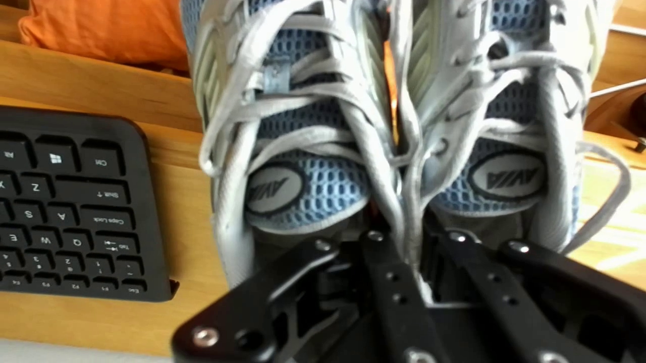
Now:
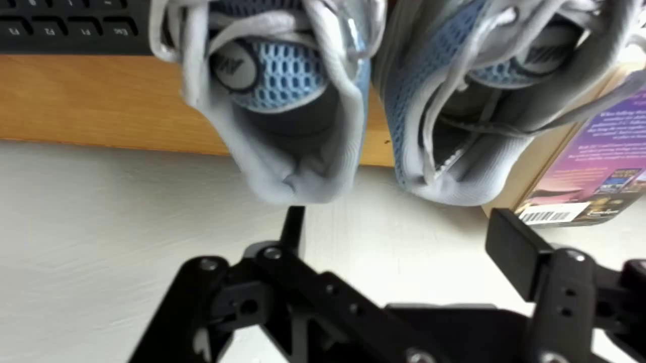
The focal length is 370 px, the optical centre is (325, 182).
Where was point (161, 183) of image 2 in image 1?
out of view
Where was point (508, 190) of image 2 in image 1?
out of view
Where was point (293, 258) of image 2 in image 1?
on the gripper
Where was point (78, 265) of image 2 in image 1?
out of view
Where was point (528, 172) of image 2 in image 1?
out of view
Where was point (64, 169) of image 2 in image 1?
out of view
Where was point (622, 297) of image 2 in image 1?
on the gripper
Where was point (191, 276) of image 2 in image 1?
on the gripper
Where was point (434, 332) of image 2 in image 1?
on the gripper
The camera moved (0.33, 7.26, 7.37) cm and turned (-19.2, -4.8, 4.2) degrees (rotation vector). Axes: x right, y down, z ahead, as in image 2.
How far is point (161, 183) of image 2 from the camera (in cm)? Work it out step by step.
Same point in image 1: out of view, so can't triangulate
Depth ≈ 33.1 cm
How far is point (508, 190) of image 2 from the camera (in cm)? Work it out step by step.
Same point in image 1: out of view, so can't triangulate
Depth ≈ 28.6 cm
